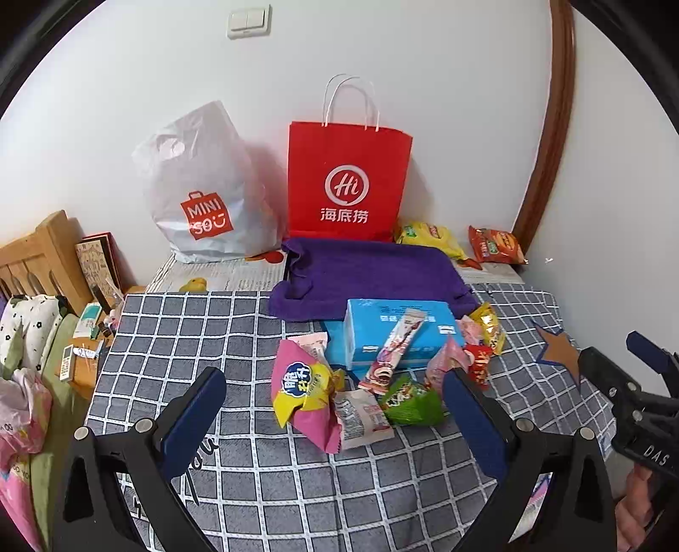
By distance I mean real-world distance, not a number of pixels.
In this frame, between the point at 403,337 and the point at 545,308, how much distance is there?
475 millimetres

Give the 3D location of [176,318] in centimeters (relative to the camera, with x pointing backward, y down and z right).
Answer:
(-36.6, 3.8, -25.4)

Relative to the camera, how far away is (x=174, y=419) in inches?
2.61

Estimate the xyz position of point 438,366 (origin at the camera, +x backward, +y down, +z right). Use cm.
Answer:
(-27.2, 8.1, 11.8)

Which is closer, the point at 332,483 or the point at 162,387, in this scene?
the point at 332,483

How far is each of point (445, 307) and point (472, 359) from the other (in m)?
0.092

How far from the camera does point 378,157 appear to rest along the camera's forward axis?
43.2 cm

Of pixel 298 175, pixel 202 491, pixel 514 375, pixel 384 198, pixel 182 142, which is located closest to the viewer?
pixel 202 491

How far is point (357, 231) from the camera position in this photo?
538 millimetres

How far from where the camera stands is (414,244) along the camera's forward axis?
0.568 m

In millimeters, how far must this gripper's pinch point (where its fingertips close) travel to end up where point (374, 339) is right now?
187

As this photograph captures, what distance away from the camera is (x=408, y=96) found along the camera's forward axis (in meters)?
0.432

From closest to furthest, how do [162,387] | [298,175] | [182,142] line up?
1. [162,387]
2. [182,142]
3. [298,175]

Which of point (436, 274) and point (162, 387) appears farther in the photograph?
point (436, 274)

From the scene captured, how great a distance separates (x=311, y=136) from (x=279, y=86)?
162mm

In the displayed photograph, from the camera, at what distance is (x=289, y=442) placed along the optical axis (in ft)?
0.810

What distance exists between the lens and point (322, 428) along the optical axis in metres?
0.243

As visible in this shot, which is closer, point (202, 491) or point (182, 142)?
point (202, 491)

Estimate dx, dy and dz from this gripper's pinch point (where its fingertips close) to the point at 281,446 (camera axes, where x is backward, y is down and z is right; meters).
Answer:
(-0.112, 0.127, -0.056)

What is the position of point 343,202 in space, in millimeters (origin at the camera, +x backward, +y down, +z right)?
(-496, -183, 19)

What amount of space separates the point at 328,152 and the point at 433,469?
511 mm

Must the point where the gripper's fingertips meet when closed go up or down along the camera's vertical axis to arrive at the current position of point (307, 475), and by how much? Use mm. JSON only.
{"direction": "down", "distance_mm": 150}

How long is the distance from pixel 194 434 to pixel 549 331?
0.616 m

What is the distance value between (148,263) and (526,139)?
46.13 inches

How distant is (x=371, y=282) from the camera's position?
0.486m

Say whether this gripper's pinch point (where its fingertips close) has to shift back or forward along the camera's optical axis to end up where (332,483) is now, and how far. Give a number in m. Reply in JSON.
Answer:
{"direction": "forward", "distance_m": 0.086}

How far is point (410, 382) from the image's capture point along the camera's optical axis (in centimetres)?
30.2
